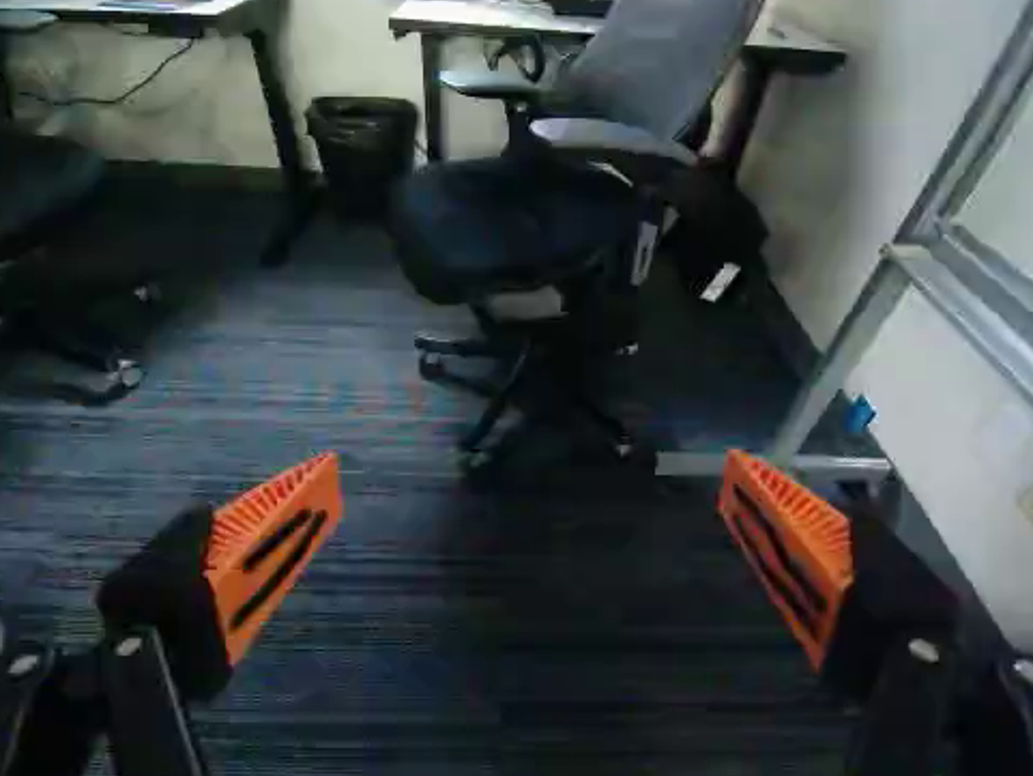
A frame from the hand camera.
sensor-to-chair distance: 0.99 meters
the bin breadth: 0.33 meters
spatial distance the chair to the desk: 0.78 meters
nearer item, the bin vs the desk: The desk
